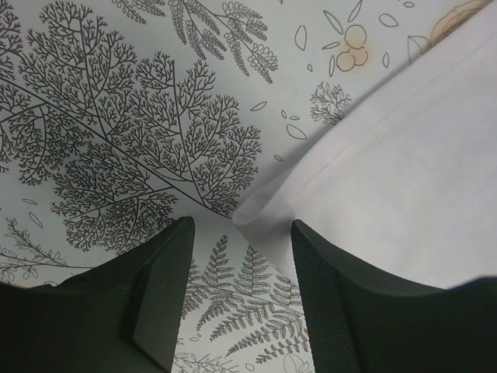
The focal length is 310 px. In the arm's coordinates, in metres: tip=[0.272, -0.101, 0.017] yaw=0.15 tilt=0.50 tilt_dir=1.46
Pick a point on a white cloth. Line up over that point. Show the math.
White cloth: at (396, 186)
Spot straight below the gripper: (238, 222)
Error right in the image ≈ 0.080 m
Error up in the image ≈ 0.016 m
Image right, in the arm's axes = (cos(yaw), sin(yaw)) = (cos(0.15), sin(0.15)) = (0.989, 0.149)
Image up, in the arm's axes = (-sin(yaw), cos(yaw)) = (-0.149, 0.989)
Move = error right · image right + error up · image up = 0.080 · (0.989, 0.149) + 0.016 · (-0.149, 0.989) = (0.077, 0.028) m
New position = tip + move = (0.272, -0.101) + (0.077, 0.028) = (0.349, -0.073) m
Distance to move = √(0.077² + 0.028²) = 0.082 m
Already lined up (within 0.02 m)? 0.082 ≥ 0.02, so no
